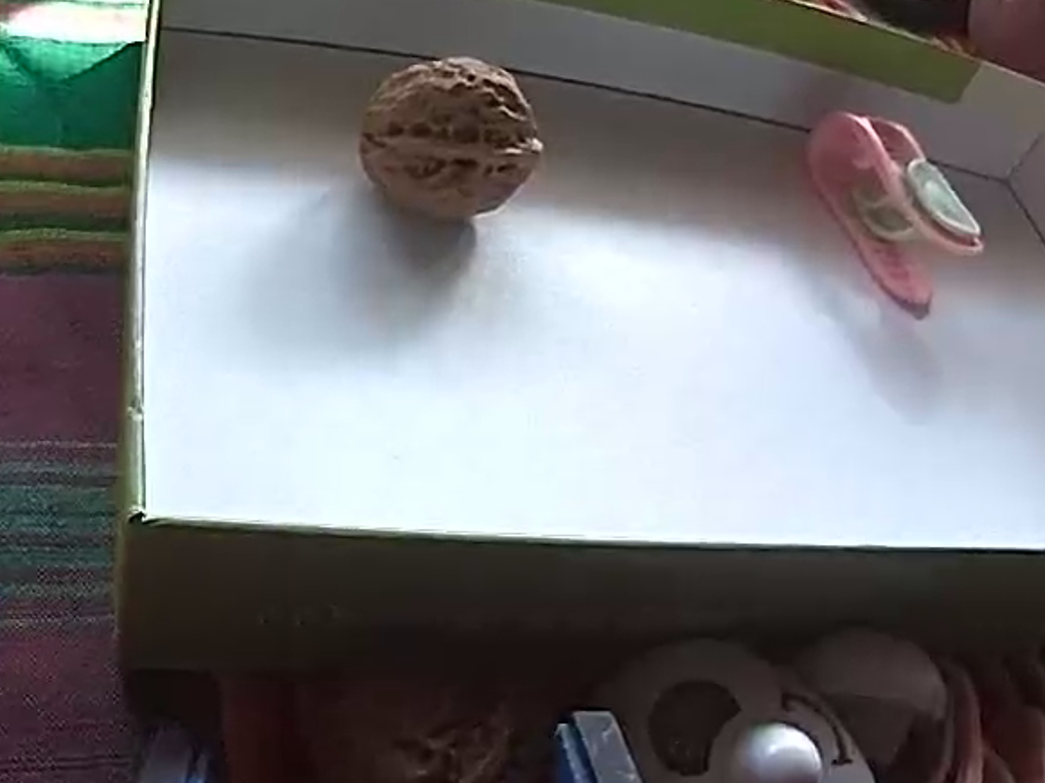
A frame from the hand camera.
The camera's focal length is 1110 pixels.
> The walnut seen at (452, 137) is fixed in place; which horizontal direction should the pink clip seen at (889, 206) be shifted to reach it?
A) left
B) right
A
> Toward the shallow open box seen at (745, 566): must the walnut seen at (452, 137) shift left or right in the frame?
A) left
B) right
B
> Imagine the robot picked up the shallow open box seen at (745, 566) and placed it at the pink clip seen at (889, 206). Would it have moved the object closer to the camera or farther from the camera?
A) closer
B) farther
B
